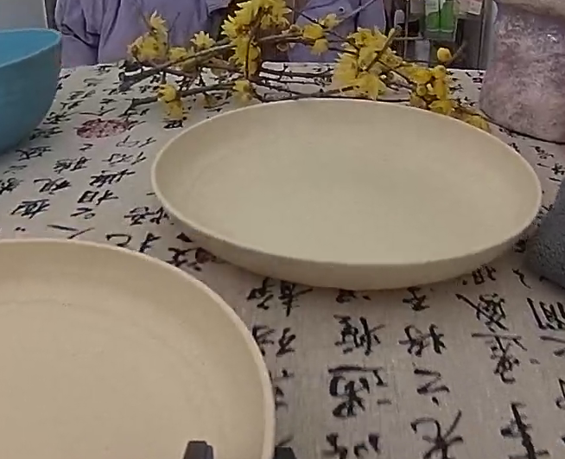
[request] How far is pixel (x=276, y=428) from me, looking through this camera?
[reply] 207 millimeters
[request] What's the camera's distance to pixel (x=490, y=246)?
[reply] 253 millimeters
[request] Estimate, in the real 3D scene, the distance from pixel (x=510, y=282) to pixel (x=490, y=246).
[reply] 37 millimeters
